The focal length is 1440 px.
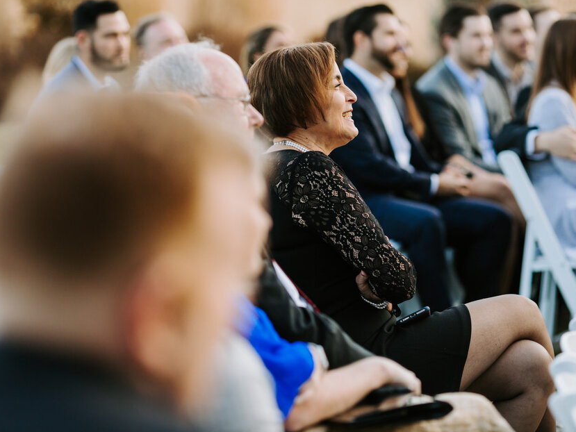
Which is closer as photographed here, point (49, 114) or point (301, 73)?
point (49, 114)

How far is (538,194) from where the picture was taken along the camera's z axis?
8.74 metres

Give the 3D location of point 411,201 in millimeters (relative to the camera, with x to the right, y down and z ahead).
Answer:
(782, -94, 9080)

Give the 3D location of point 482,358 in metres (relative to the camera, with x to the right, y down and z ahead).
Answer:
(0.60, 0.44, 4.46)

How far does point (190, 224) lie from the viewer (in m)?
1.32

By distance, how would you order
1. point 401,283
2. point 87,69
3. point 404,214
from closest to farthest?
point 401,283
point 404,214
point 87,69

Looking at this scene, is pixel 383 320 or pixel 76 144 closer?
pixel 76 144

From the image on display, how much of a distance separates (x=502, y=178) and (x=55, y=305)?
8.85 meters

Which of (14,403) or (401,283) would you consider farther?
(401,283)

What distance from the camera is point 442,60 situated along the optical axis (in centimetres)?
1209

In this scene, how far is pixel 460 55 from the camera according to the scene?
40.1 ft

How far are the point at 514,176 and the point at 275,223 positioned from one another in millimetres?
3624

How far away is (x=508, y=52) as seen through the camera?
45.7 feet

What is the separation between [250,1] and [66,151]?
2214 centimetres

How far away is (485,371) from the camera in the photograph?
15.0ft

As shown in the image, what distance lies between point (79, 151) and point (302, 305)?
2570mm

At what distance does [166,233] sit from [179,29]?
10.2 m

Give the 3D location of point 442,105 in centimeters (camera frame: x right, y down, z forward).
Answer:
(120, -85, 1112)

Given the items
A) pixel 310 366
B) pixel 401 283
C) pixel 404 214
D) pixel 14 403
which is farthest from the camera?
pixel 404 214

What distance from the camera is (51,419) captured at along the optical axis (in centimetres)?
122

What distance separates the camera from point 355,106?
29.8 feet

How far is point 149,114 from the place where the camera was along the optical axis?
1.36m

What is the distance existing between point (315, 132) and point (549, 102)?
3933 mm
